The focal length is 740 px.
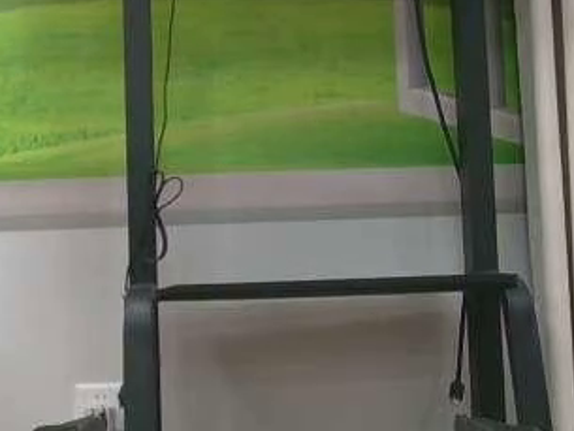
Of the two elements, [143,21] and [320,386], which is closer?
[143,21]

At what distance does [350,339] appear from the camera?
1.207 m

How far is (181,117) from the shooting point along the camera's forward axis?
1221 millimetres

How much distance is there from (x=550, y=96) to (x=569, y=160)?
0.104m

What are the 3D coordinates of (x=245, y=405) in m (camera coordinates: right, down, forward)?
(-0.069, 0.310, 1.182)

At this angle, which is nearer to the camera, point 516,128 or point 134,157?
point 134,157

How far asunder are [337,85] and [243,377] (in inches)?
20.00

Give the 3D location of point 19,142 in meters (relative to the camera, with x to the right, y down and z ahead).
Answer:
(-0.440, -0.120, 1.194)

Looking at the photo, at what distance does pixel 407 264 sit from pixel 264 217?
24.8 cm

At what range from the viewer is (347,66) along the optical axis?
4.118ft

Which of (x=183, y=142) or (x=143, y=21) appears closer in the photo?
(x=143, y=21)

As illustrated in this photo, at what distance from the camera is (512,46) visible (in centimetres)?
127.7

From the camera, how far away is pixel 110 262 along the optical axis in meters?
1.186

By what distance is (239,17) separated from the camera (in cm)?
124.8

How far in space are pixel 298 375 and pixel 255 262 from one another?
19.8 centimetres

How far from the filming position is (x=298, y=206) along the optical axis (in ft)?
4.013

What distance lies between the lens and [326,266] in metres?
1.218

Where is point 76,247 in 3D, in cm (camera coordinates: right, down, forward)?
(-34.5, 5.2, 118.4)

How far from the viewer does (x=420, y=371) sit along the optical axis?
121.3 centimetres

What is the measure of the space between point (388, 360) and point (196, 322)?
0.321 m

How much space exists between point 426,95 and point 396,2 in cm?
16.5
